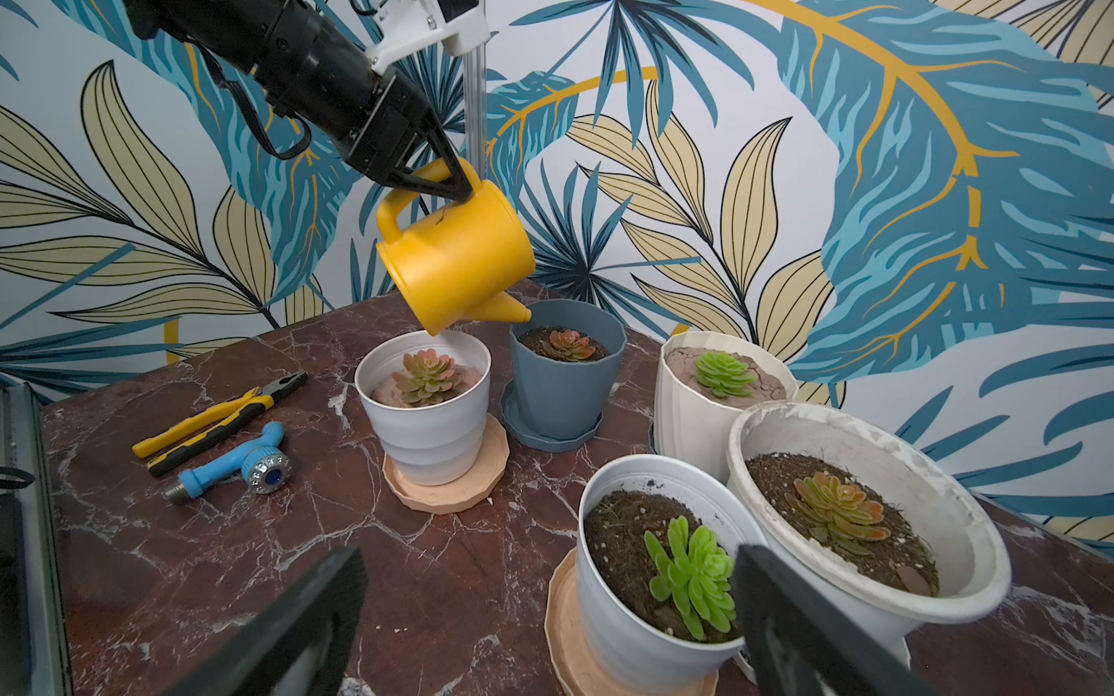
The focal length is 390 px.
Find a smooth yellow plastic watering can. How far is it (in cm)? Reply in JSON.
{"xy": [462, 254], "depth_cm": 30.9}
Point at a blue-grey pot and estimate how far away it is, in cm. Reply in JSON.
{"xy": [563, 390], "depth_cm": 41.8}
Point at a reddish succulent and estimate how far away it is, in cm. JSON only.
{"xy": [566, 346], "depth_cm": 45.6}
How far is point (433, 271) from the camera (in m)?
0.307
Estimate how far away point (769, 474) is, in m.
0.339
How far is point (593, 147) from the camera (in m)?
0.683
